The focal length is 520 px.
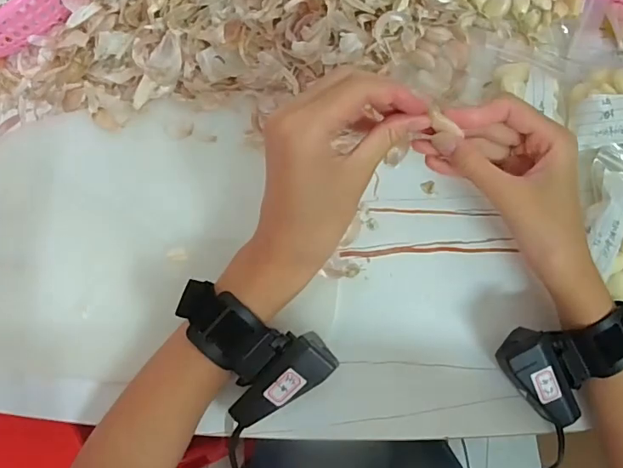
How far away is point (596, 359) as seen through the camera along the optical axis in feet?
0.91

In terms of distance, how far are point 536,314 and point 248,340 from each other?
203mm

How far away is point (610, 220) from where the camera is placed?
0.32 meters

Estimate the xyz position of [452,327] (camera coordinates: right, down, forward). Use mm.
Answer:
(96, 63, 343)

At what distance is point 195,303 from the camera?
0.918 ft

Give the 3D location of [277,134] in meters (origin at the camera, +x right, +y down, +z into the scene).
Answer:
(-0.017, -0.049, 0.254)

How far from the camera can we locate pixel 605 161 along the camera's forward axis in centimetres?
33.5

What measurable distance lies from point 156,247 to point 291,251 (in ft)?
0.40

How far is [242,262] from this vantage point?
0.988 feet

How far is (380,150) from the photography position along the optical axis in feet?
0.92

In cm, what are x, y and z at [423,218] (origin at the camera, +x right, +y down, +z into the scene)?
(7.9, -1.1, 36.3)

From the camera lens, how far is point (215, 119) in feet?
1.24

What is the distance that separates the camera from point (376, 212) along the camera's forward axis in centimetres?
36.4

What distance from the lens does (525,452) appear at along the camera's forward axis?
97.8 cm
